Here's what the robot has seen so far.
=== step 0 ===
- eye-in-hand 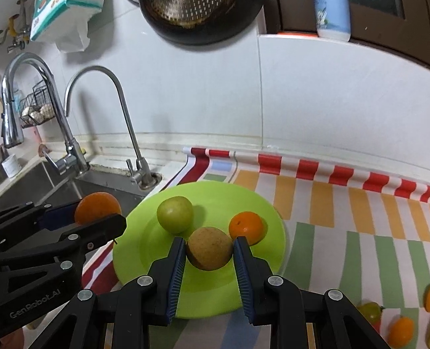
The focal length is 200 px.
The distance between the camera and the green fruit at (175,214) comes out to 25cm.
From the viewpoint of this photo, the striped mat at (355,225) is 25cm away.
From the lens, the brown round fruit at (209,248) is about 11cm away.
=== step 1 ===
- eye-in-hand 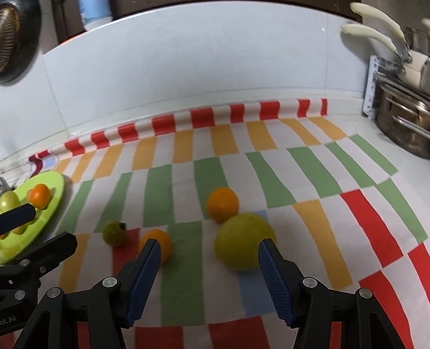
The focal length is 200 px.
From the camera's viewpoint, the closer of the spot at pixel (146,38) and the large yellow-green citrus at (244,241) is the large yellow-green citrus at (244,241).
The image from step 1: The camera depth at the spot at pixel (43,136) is 36cm.
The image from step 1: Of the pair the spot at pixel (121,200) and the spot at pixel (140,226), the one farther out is the spot at pixel (121,200).
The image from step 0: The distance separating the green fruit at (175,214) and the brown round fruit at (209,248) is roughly 15cm.
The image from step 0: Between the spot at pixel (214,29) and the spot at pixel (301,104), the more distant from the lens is the spot at pixel (301,104).
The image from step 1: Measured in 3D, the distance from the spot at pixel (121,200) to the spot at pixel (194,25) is 32cm.
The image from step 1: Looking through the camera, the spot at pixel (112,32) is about 27cm away.
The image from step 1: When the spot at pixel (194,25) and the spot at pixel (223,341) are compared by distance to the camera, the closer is the spot at pixel (223,341).
